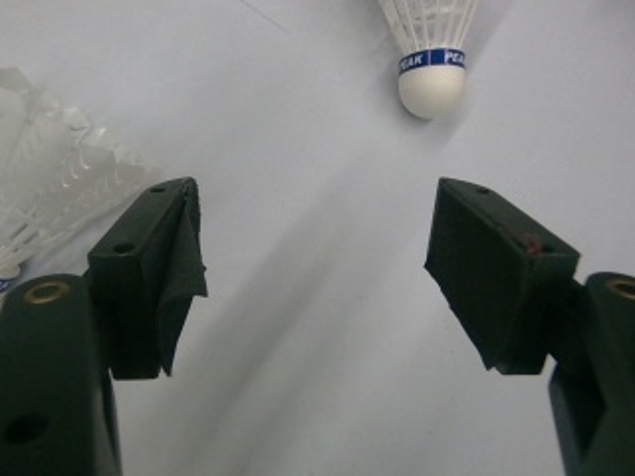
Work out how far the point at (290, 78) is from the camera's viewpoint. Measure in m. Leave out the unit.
0.182
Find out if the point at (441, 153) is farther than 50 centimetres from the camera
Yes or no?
no
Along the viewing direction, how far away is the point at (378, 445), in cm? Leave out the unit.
15.6
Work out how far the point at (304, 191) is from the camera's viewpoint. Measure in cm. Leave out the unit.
17.2
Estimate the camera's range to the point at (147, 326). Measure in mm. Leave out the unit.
76
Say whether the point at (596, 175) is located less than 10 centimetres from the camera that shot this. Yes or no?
no
